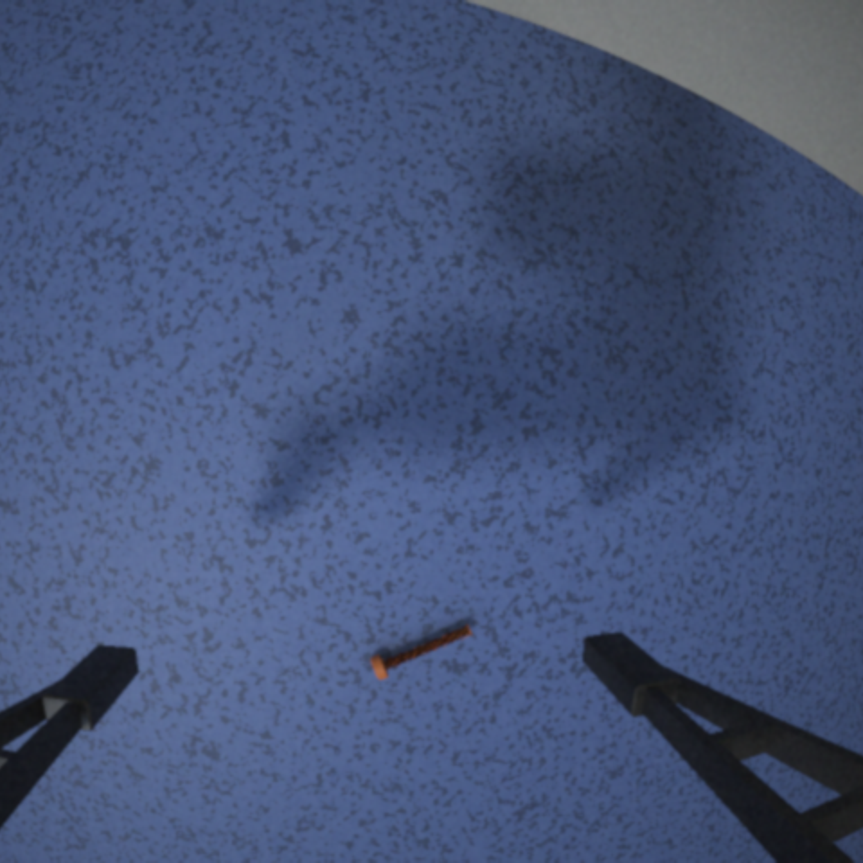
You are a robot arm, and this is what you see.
Relative to the jaws, the side-to-side position of the spot at 33,594 is 5 inches to the left.
To be aimed dead at the spot at 36,849, I should move in my camera view down.
Looking at the bolt and the spot at 747,630, the one closer to the robot's fingers is the bolt.
To grasp the spot at 36,849, the jaws have to slide left.
